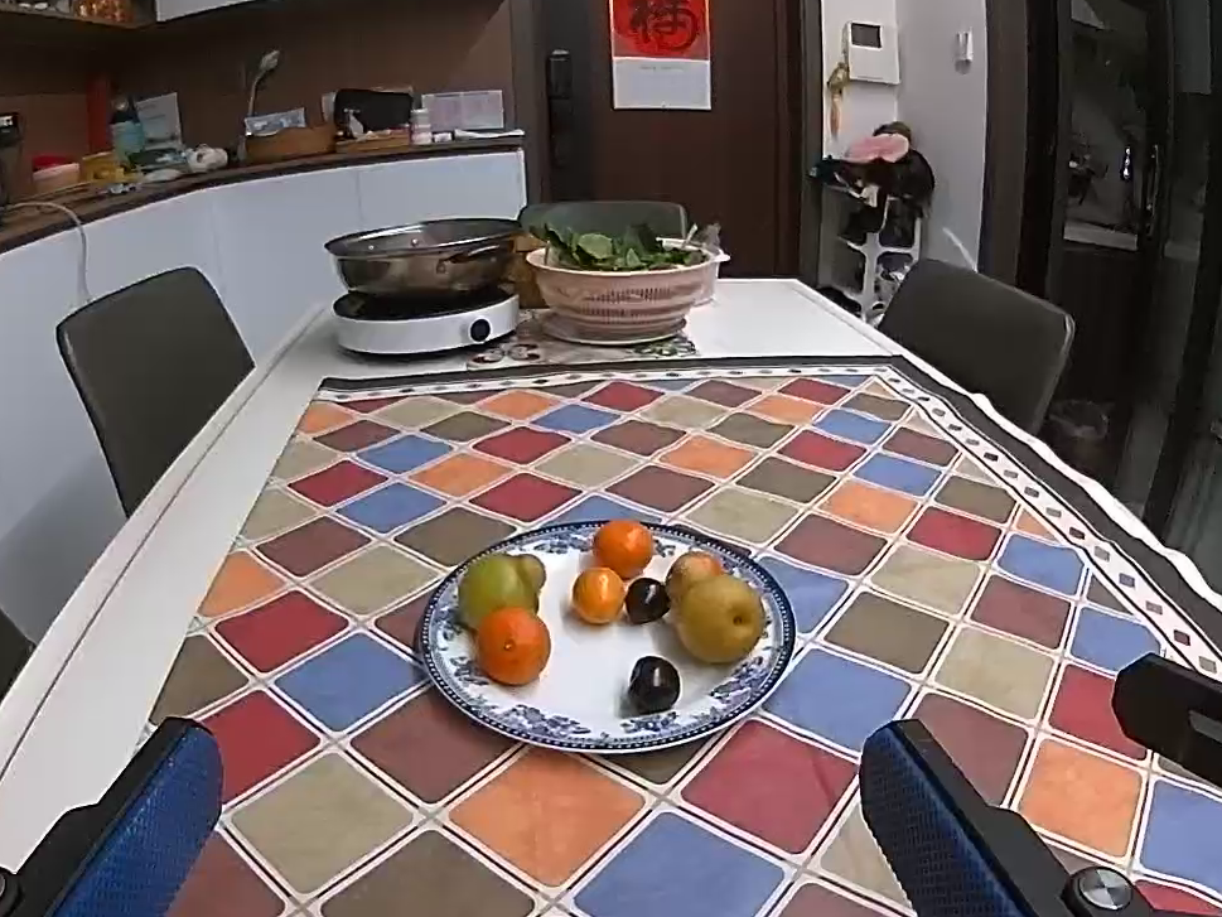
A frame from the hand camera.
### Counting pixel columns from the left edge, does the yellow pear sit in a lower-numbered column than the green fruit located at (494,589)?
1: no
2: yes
1

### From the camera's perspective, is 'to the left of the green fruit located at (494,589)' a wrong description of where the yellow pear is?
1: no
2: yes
2

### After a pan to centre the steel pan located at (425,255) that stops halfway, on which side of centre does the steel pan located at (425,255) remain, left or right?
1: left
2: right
1

